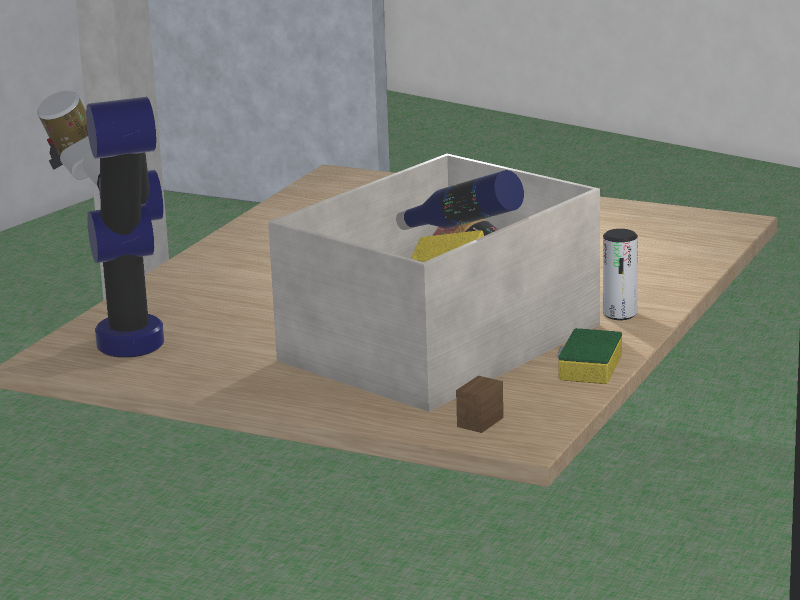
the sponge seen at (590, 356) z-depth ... 2.97 meters.
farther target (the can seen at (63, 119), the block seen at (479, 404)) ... The can.
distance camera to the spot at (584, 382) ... 2.98 meters.
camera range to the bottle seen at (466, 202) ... 3.03 meters.
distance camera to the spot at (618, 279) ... 3.16 meters.
